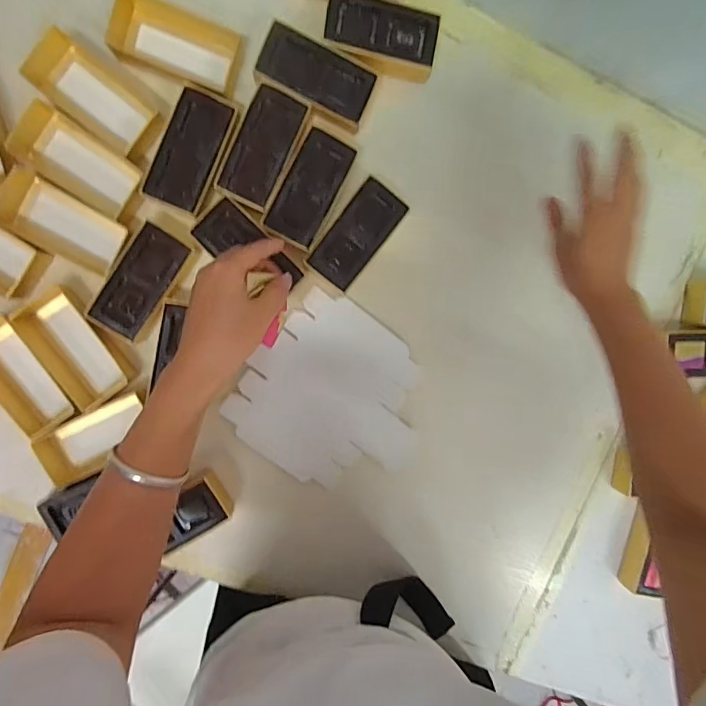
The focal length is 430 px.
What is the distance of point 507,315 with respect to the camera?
50.2 cm

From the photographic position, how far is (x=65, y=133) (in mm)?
431

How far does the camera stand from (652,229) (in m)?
0.525

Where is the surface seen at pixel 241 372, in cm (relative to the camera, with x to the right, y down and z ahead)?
(-12.0, 2.2, 46.7)

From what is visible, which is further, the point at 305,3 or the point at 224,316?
the point at 305,3

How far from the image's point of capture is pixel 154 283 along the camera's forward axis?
43.7cm

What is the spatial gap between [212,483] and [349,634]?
19.8cm

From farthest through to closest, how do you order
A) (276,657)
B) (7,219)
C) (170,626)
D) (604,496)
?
(170,626) → (604,496) → (7,219) → (276,657)

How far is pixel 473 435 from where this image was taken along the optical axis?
52.6 centimetres

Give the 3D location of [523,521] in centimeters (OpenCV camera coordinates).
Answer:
(20.8, 20.7, 52.9)

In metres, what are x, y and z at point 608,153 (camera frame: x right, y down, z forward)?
(0.224, -0.175, 0.378)

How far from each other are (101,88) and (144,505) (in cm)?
40.4

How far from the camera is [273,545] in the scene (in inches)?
19.79

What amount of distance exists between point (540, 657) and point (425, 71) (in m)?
0.703

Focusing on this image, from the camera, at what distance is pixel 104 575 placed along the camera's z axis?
0.294 m

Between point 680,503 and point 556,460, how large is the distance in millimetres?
217

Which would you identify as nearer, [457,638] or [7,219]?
[7,219]

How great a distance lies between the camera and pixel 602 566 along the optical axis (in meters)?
0.549

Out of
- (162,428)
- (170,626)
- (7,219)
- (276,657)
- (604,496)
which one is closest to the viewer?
(162,428)

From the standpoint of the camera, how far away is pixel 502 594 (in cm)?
54.0

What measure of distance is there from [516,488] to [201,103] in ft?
1.803

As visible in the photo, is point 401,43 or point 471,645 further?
point 471,645

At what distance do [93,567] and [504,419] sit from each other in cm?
42.8
